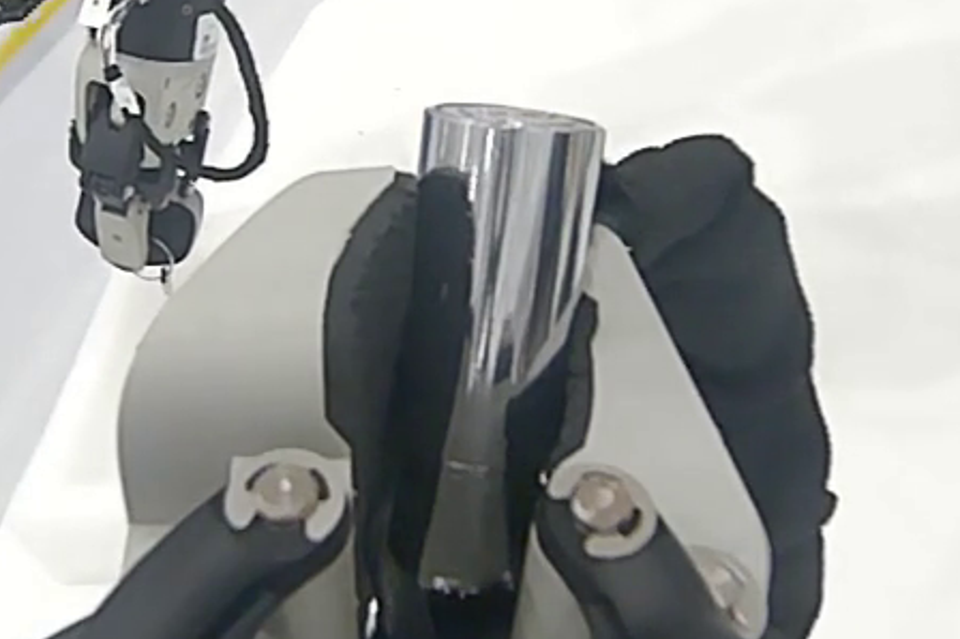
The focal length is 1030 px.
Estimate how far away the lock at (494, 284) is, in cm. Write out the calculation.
Physical span: about 5.1 cm
Edges: (456, 592), (517, 107)
Span in the image = sqrt((517 - 456)^2 + (592 - 107)^2) = 489 px
Distance = focal length * physical span / span in the image = 1030 * 5.1 / 489 = 10.7 cm
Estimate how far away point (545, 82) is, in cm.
67.6
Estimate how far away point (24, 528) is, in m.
0.447
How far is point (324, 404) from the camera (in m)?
0.094
